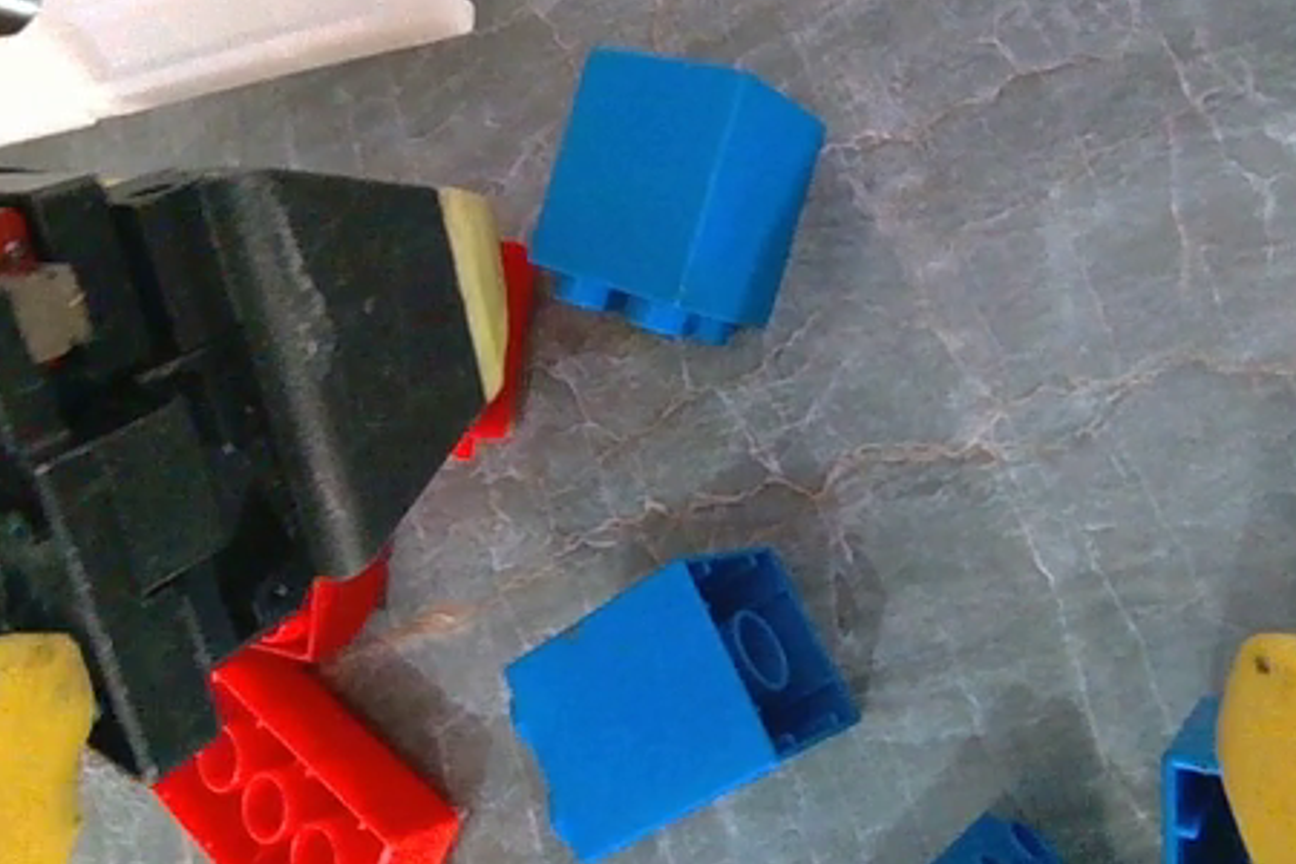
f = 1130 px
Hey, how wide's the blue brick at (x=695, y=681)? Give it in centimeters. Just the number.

3.1

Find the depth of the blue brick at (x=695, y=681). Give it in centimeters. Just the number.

16.3

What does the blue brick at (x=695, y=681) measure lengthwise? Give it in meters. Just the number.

0.048

